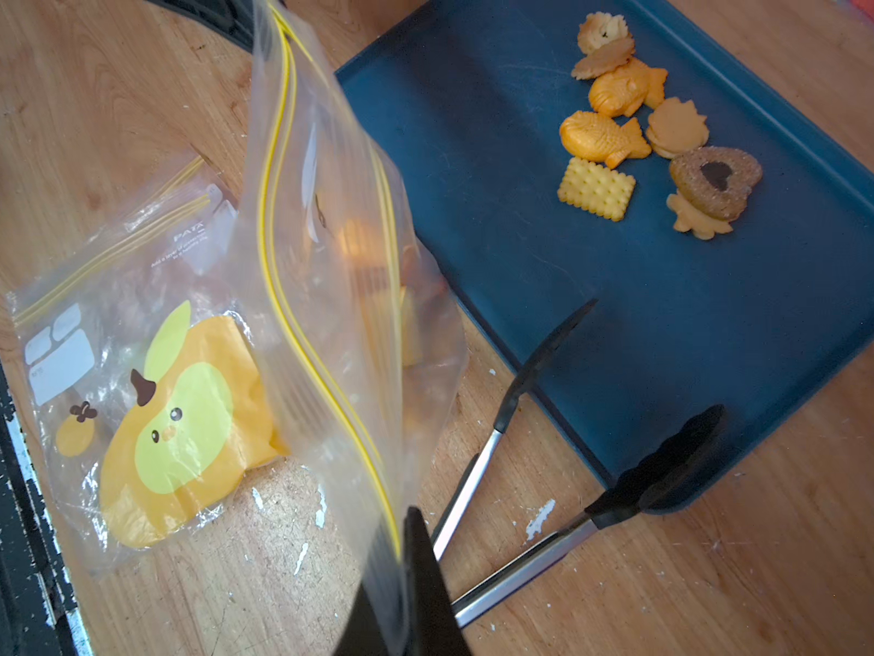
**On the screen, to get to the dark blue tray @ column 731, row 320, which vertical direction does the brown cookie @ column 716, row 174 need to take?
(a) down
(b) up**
(a)

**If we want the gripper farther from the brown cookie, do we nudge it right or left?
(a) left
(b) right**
(a)

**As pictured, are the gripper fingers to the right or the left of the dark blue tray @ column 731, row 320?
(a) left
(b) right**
(a)

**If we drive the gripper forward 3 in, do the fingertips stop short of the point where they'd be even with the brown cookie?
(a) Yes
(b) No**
(a)

